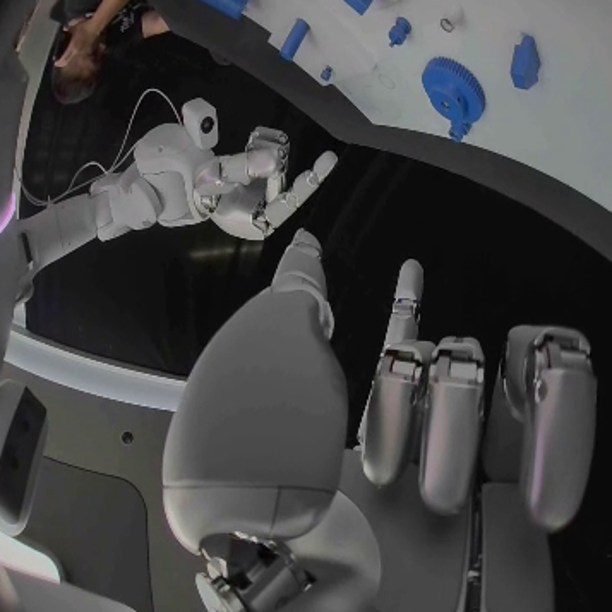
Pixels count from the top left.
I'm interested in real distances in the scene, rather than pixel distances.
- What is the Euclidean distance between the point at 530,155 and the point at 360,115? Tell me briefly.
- 326 mm
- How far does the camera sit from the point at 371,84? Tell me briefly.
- Maybe 250 mm.
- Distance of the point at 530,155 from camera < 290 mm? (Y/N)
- Y
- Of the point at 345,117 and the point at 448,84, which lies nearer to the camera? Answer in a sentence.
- I'd say the point at 448,84.
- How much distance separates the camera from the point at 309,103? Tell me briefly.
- Around 495 mm.
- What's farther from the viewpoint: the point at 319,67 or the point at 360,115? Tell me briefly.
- Farther: the point at 360,115
